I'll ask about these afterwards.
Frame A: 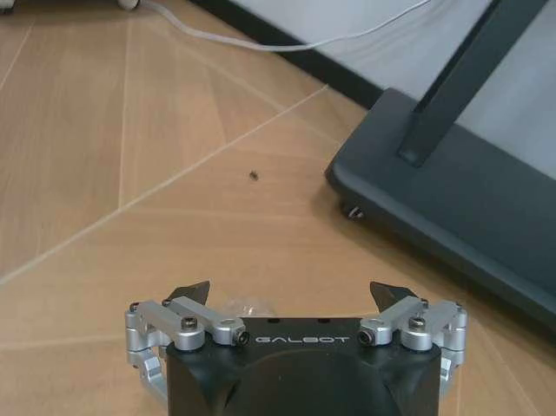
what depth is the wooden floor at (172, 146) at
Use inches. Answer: around 18 inches
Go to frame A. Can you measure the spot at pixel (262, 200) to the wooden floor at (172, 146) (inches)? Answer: around 6 inches
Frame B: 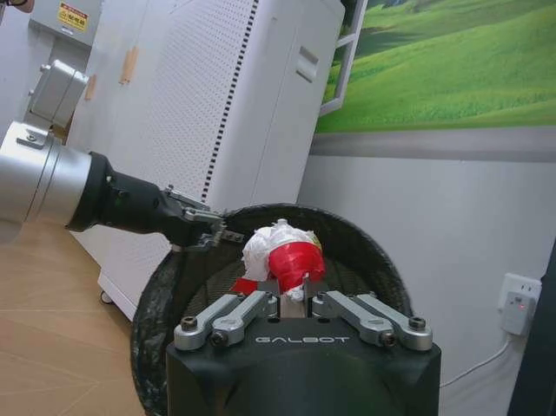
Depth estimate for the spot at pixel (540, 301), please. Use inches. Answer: around 19 inches
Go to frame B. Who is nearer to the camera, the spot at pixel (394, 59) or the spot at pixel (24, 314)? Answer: the spot at pixel (24, 314)
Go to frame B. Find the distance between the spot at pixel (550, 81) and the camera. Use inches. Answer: around 30 inches
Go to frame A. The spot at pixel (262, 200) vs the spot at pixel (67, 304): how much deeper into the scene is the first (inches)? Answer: around 7 inches
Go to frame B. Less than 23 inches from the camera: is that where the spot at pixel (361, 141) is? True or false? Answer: false
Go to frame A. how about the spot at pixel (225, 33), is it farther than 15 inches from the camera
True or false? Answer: true
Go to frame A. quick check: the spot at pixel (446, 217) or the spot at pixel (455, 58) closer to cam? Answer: the spot at pixel (446, 217)
